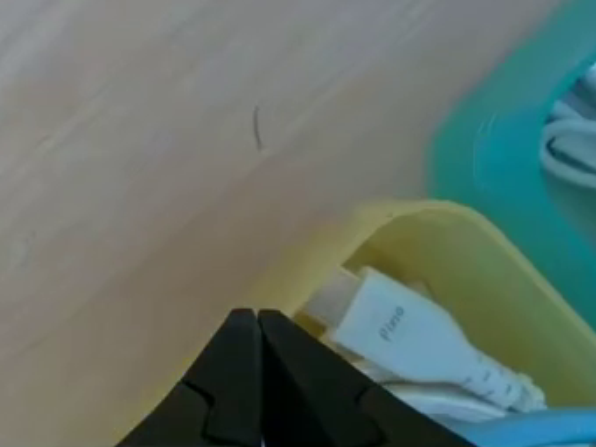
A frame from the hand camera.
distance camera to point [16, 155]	145 mm
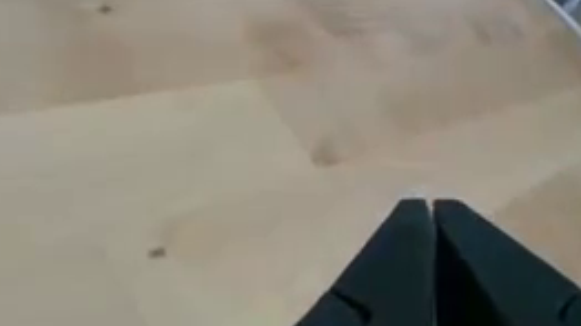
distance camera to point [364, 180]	285 mm
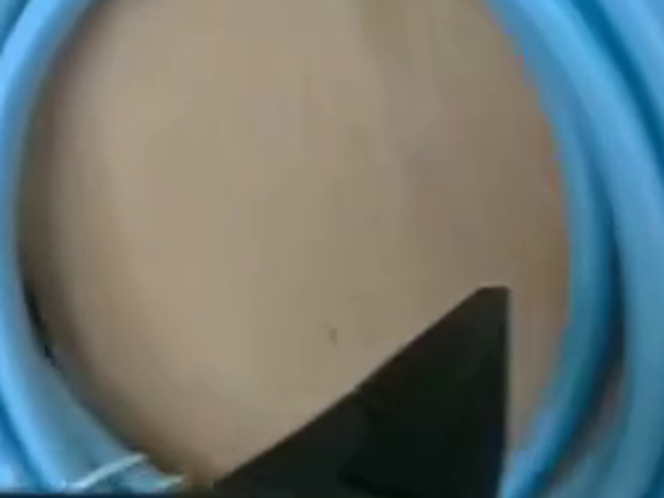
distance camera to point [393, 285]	120 mm
